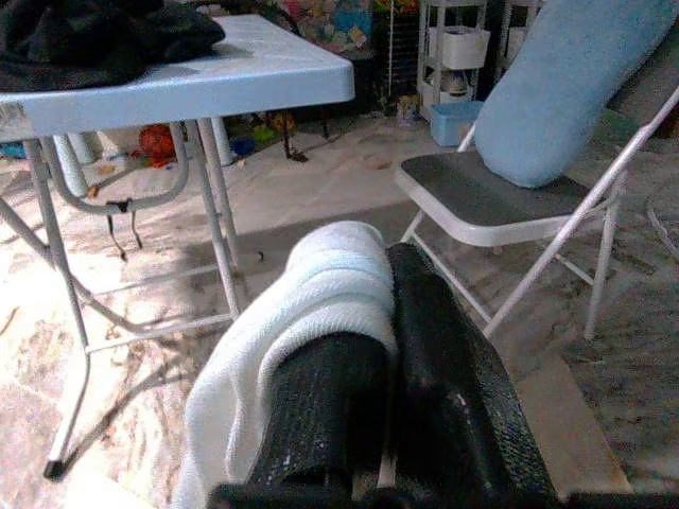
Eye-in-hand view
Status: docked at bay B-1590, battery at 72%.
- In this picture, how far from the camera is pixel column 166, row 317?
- The depth is 1180 mm.
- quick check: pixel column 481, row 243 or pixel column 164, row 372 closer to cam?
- Pixel column 481, row 243 is closest.
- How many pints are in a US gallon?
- 8 pints
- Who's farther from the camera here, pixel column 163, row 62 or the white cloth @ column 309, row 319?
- Pixel column 163, row 62 is further away.
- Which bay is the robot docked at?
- B-1590
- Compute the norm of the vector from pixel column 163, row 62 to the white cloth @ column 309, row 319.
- Straight line: 583 mm.
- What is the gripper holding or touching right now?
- A white cloth
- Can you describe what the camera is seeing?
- A black gripper with white fabric sits in front of a folding table with dark cloth on it and a folding chair with a blue cushion, on a marble-patterned floor with clutter in the background.
